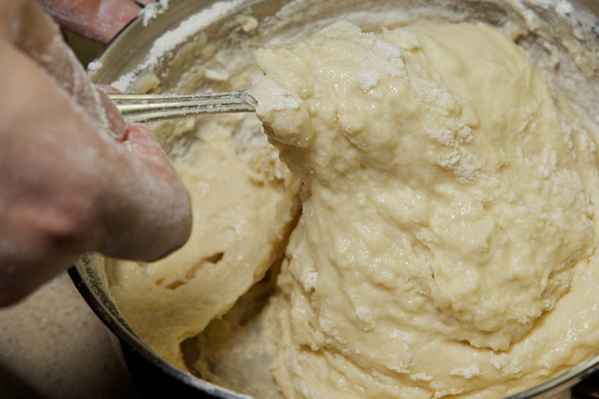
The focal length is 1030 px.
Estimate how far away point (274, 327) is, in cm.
41.2
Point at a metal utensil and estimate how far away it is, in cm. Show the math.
Position in the image: (180, 104)
Opposite edges: (118, 106), (255, 102)
Size in the image = sqrt((255 - 118)^2 + (106 - 102)^2) = 137 px
Physical size ≈ 4.4 cm
Depth = focal length * physical size / size in the image = 1030 * 4.4 / 137 = 33.1 cm
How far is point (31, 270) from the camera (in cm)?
26.0
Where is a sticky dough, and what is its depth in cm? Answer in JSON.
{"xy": [392, 230], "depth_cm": 36.2}
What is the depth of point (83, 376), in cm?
39.3
